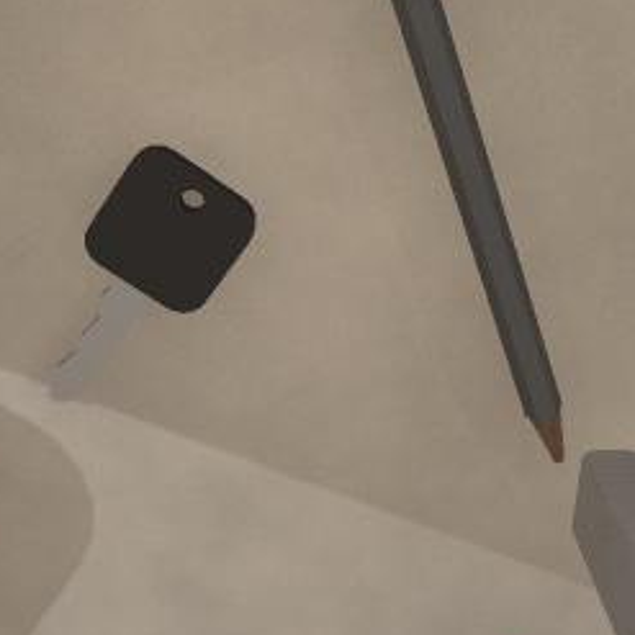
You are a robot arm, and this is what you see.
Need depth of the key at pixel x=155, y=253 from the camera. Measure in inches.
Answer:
about 5.9 in
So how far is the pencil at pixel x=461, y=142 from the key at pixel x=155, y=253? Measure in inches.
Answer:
about 2.1 in
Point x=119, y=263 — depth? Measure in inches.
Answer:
about 6.0 in
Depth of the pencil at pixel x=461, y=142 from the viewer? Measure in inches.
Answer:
about 5.5 in
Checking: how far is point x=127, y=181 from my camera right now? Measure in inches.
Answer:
about 5.7 in
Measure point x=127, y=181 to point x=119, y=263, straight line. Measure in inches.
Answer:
about 0.6 in
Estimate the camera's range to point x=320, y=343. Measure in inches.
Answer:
about 6.4 in
